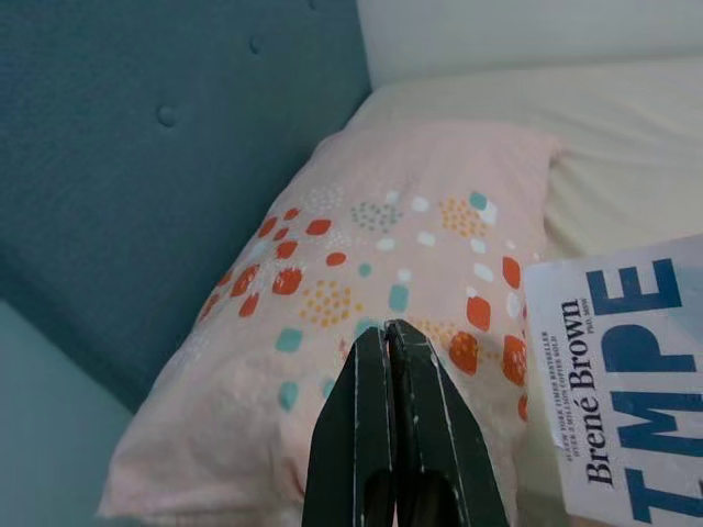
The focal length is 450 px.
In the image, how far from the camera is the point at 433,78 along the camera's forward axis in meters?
0.96

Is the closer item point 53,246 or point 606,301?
point 606,301

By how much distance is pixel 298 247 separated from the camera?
1.537 ft

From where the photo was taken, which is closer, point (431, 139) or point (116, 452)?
point (116, 452)

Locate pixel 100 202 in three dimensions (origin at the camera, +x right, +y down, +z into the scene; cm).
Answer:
(-23.7, -5.6, 41.5)

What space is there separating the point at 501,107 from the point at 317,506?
877mm

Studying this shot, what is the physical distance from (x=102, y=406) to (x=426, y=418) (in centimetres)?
56.7

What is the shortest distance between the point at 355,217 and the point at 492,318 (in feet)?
0.58

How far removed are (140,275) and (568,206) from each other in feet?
1.78

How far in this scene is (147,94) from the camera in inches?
17.84

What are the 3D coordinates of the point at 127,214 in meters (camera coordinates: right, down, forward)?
(-0.226, -0.048, 0.443)

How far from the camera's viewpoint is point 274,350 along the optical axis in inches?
15.23

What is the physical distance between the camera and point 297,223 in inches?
19.93

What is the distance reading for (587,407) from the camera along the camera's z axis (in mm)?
236

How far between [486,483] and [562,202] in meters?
0.63

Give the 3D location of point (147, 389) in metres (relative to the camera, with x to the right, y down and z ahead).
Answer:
(-0.230, 0.140, 0.496)

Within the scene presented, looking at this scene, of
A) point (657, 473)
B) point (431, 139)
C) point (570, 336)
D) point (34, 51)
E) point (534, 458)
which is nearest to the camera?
point (657, 473)

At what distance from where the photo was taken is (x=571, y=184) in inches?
25.46

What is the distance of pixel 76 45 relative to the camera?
1.249ft

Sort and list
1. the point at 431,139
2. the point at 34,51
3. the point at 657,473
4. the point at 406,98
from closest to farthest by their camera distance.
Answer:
the point at 657,473 → the point at 34,51 → the point at 431,139 → the point at 406,98

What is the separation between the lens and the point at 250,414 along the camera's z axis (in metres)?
0.37

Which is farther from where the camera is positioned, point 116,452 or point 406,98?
point 406,98

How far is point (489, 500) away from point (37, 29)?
17.73 inches
